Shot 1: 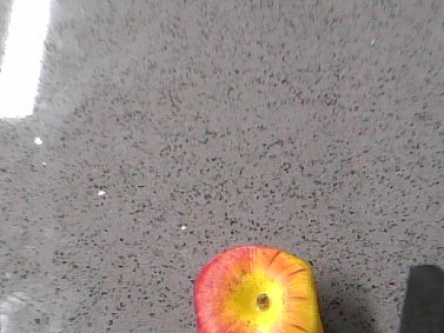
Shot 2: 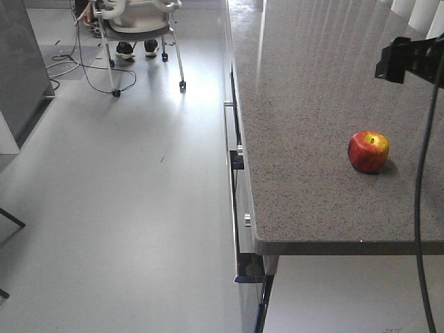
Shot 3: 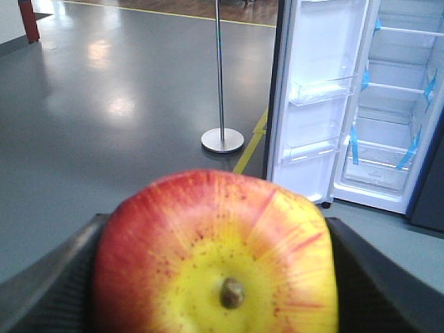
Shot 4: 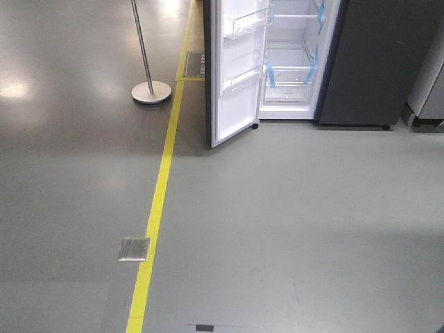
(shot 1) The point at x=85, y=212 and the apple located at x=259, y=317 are 6.3 inches apart.
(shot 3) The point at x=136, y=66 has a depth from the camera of 140.1 inches.
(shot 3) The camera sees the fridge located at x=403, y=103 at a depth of 81.7 inches.
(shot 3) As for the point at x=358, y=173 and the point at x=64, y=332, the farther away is the point at x=358, y=173.
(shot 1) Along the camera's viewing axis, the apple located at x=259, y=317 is 11.3 inches out.
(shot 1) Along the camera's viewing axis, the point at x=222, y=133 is 16.5 inches out.
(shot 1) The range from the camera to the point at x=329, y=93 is 17.0 inches.
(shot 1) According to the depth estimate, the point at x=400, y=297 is 13.8 inches from the camera.
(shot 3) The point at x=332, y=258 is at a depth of 4.0 inches.
